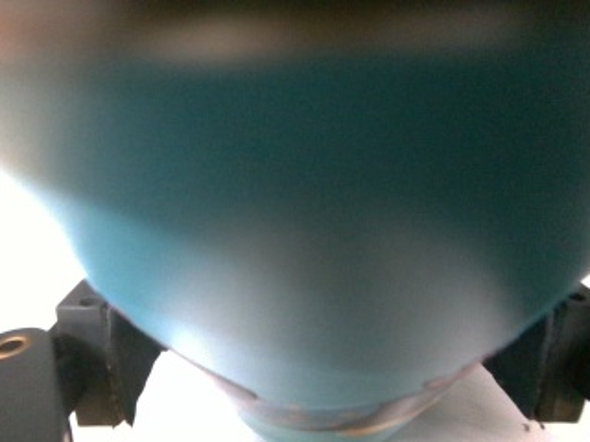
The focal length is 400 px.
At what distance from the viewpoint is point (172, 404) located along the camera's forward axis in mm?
128

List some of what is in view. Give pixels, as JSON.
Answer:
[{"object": "teal cup", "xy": [318, 229]}]

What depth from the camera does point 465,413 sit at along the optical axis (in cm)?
12.7

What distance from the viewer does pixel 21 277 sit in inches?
6.41

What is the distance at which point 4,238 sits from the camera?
17.6 cm

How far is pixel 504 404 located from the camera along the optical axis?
12.9 cm

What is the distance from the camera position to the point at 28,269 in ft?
0.542
